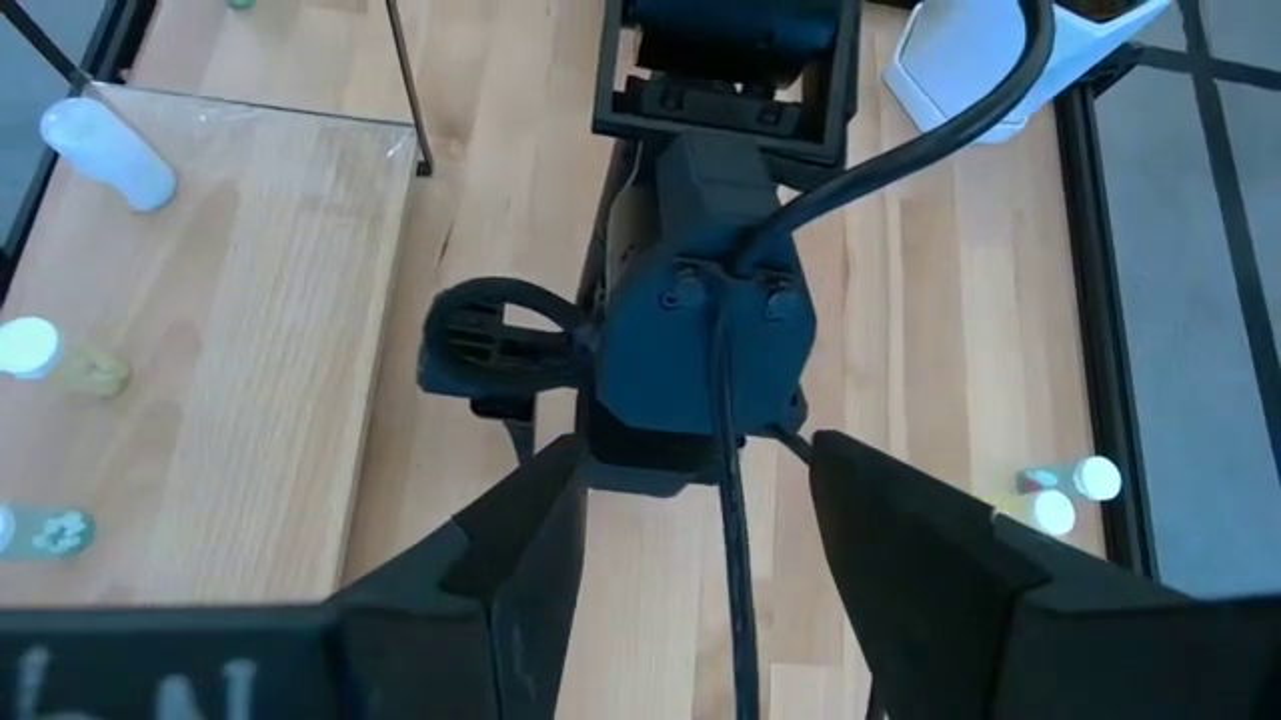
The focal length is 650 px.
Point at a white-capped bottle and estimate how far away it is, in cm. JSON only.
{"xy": [87, 133], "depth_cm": 32.3}
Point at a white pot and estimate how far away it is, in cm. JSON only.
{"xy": [963, 33], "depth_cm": 44.7}
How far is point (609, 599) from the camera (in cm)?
39.7
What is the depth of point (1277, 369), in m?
1.54
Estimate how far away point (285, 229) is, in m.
0.39
